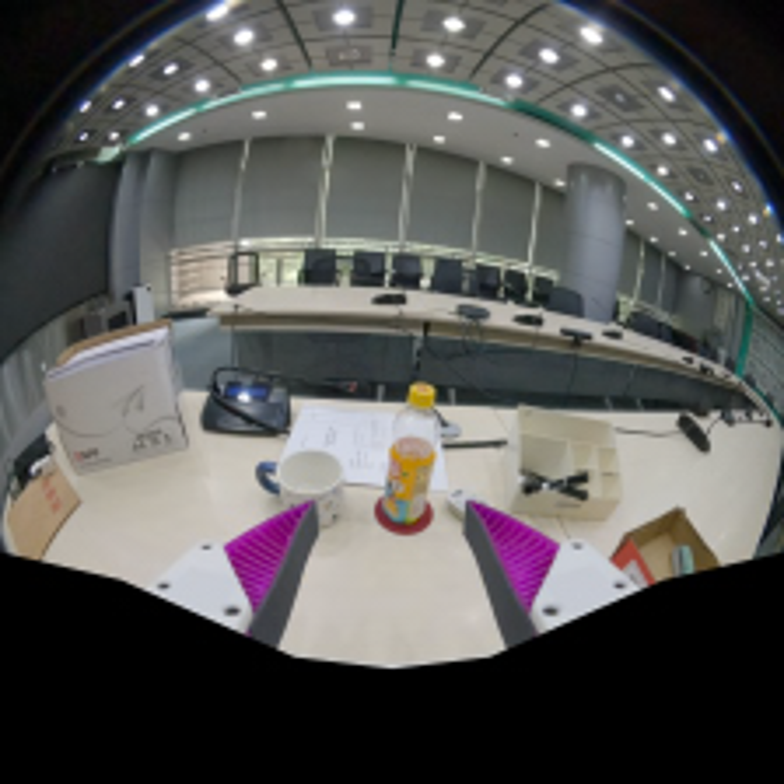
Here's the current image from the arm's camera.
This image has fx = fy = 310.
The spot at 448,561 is 0.0 cm above the work surface.
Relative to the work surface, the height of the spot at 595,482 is 6.6 cm.
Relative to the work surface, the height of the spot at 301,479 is 3.7 cm.
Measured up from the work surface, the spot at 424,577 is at 0.0 cm.
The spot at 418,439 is 16.1 cm above the work surface.
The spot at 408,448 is 14.7 cm above the work surface.
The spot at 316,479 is 3.3 cm above the work surface.
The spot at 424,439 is 16.2 cm above the work surface.
